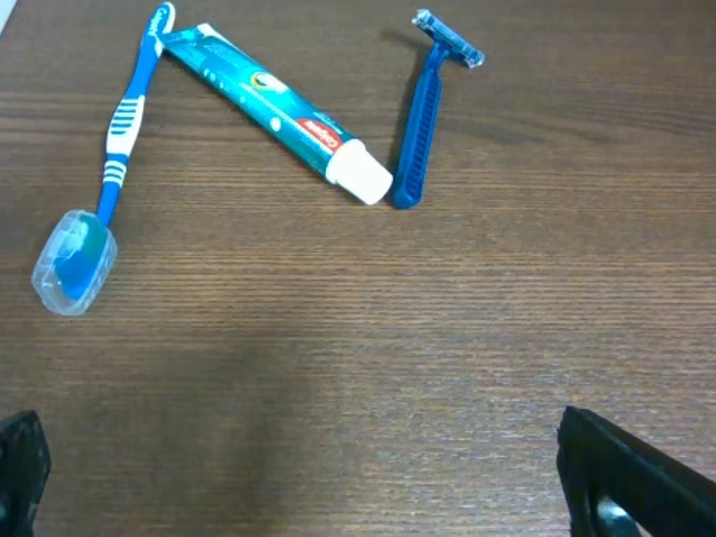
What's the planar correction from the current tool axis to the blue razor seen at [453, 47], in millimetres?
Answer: Right 85 millimetres, then up 60 millimetres
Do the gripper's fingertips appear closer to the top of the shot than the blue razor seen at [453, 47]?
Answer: No
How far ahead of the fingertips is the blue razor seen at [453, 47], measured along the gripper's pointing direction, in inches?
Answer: 8.6 inches
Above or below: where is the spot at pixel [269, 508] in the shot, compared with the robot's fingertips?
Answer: Below
